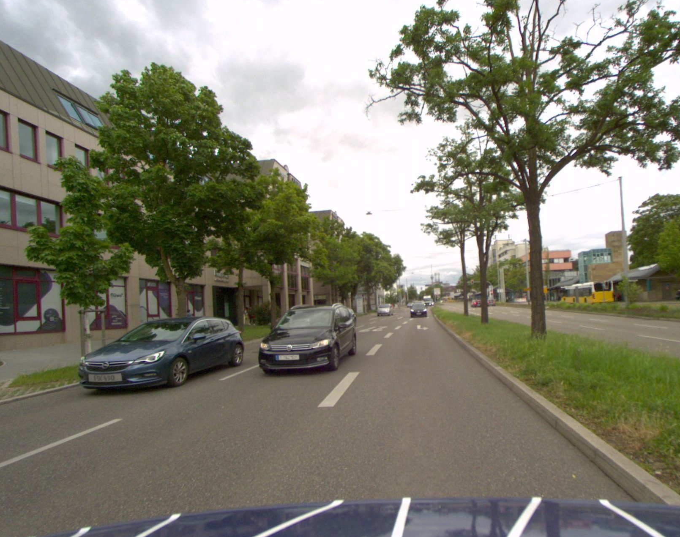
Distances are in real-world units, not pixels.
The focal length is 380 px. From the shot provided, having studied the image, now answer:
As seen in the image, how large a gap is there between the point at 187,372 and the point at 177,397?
2.99 feet

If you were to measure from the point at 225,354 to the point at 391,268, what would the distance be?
6040cm

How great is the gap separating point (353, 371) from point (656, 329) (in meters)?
15.9

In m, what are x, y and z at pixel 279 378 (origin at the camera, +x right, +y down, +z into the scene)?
(-1.35, 2.69, 9.55)

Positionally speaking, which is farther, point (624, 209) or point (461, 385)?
point (624, 209)

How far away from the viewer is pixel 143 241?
1757 centimetres

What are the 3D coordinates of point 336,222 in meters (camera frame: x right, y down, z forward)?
(0.18, -5.81, 50.81)

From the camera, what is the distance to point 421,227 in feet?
68.9

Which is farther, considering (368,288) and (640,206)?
(368,288)

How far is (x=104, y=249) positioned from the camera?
12463mm

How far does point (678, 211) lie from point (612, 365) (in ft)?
166

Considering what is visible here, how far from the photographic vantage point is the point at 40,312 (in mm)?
20367

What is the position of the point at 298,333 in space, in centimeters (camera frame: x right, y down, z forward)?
(-93, 165, 979)

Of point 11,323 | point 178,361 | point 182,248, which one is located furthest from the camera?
point 11,323

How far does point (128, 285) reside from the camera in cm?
2511

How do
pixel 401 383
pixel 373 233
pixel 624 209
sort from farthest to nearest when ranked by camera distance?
pixel 373 233 > pixel 624 209 > pixel 401 383

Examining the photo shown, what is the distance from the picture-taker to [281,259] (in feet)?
93.1

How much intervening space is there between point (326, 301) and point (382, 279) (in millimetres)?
21604

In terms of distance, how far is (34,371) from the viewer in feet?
45.2

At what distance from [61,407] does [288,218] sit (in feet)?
54.7

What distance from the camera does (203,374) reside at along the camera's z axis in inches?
370

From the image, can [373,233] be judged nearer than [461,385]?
No

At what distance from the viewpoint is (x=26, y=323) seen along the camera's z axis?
64.9ft
